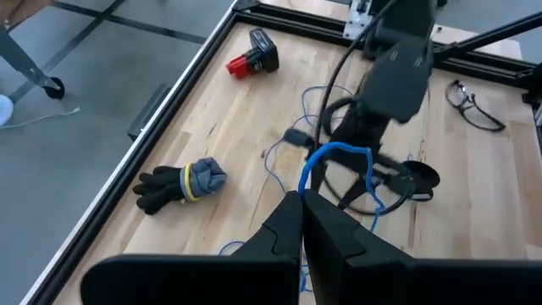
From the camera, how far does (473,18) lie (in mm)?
2006

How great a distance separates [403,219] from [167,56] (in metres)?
1.782

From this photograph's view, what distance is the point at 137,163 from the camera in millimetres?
493

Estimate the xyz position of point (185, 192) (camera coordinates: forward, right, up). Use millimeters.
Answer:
(437, -138, -61)

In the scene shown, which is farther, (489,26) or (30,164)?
(489,26)

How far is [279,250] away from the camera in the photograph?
61mm

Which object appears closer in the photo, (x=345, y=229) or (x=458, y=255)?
(x=345, y=229)

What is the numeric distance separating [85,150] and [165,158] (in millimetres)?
1206

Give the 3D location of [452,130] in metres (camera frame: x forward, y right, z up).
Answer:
(0.560, 0.371, 0.049)

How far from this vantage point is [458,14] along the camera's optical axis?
2.022 meters

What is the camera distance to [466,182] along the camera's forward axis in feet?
1.643

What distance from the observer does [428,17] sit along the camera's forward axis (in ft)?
1.042

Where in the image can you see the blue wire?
[308,163]

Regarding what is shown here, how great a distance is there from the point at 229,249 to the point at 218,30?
532mm

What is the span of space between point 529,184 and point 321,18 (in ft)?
1.891

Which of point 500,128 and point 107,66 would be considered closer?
point 500,128

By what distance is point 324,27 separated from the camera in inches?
27.75

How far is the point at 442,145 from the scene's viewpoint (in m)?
0.541
